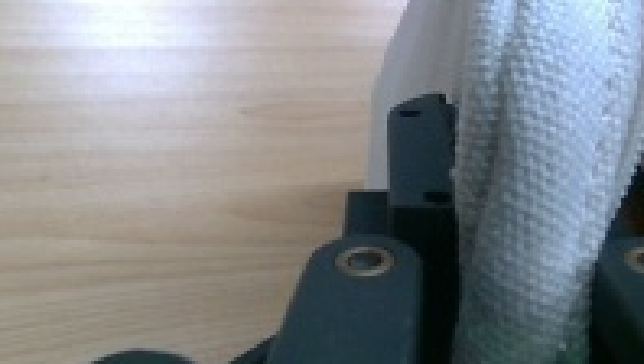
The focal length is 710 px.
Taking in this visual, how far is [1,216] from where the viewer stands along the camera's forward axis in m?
0.244

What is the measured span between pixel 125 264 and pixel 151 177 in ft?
0.136

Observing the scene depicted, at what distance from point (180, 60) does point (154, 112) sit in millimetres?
40

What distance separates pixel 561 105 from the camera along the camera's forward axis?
76 mm

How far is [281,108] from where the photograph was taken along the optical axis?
1.053ft

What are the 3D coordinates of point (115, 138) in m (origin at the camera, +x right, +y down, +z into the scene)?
(-0.077, -0.017, 0.282)

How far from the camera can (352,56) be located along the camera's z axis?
14.42 inches

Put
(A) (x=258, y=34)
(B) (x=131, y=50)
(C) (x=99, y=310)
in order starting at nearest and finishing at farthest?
(C) (x=99, y=310)
(B) (x=131, y=50)
(A) (x=258, y=34)

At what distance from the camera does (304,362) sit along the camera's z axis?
0.203 ft

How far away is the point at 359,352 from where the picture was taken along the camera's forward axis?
6.2cm

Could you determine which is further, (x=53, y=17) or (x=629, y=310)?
(x=53, y=17)

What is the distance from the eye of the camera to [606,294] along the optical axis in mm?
71

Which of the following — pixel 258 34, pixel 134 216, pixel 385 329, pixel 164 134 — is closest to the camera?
pixel 385 329

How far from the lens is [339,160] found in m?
0.306

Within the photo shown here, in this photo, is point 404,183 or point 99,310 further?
point 99,310

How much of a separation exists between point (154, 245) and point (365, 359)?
0.650ft

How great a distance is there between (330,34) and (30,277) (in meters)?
0.205

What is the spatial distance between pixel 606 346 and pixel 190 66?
0.914 feet

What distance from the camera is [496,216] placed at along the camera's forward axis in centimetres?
7.8

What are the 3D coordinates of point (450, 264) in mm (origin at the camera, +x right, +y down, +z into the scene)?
(16, 10, 86)

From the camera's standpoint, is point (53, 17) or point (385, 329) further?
point (53, 17)

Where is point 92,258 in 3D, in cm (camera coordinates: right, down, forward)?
(-7.2, 2.4, 24.0)
